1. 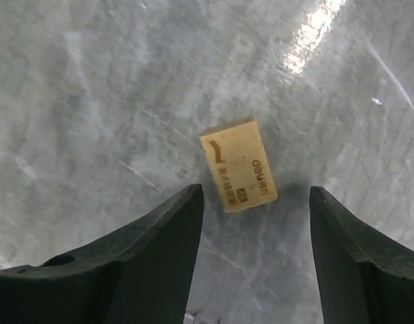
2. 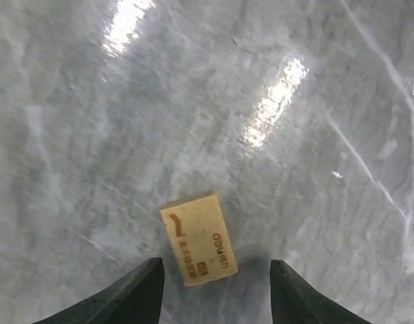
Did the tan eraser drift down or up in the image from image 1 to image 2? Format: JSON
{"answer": "down"}
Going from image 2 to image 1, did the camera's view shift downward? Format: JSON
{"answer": "yes"}
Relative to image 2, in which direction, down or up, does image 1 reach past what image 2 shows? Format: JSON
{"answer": "down"}
